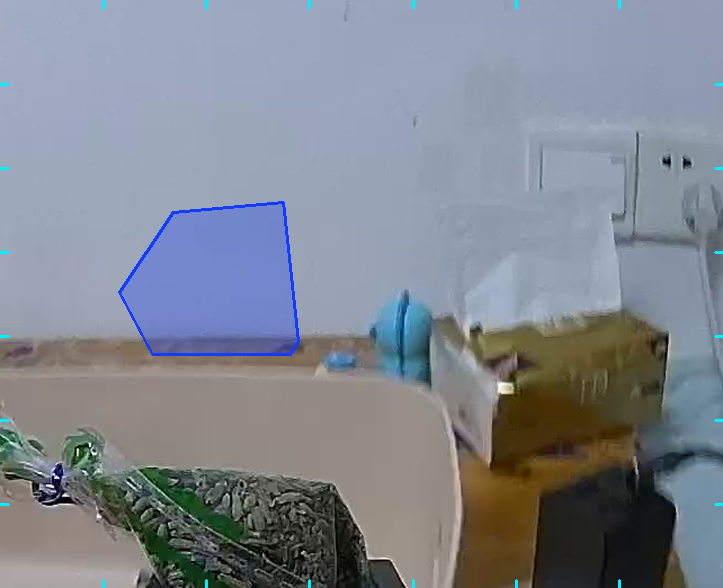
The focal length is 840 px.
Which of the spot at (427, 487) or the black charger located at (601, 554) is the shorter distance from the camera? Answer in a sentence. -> Between the spot at (427, 487) and the black charger located at (601, 554), the one closer to the camera is the black charger located at (601, 554).
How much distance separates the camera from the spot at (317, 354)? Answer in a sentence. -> The photo places the spot at (317, 354) at a depth of 0.688m.
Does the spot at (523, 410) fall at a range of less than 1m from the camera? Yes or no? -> Yes
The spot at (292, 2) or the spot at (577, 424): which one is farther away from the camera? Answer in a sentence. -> When the spot at (292, 2) and the spot at (577, 424) are compared by camera distance, the farther is the spot at (292, 2).
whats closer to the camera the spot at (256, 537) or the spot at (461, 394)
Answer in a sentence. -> Measured from the camera, the closer of the spot at (256, 537) and the spot at (461, 394) is the spot at (256, 537).
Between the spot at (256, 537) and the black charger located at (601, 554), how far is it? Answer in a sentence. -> The straight-line distance between the black charger located at (601, 554) and the spot at (256, 537) is 0.208m.
